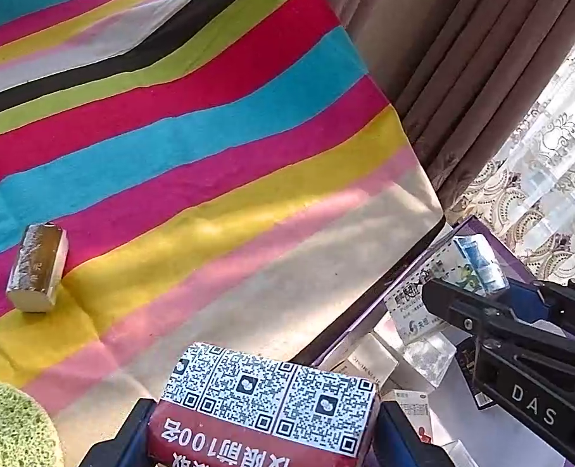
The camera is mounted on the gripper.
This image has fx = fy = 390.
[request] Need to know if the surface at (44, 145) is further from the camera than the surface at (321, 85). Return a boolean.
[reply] false
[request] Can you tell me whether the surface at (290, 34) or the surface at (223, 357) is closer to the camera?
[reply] the surface at (223, 357)
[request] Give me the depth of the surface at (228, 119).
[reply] 14.6 inches
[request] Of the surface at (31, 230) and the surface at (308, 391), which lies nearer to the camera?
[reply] the surface at (308, 391)
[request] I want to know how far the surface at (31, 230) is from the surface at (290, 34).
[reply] 13.6 inches
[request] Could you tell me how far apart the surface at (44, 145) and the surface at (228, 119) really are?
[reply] 6.9 inches
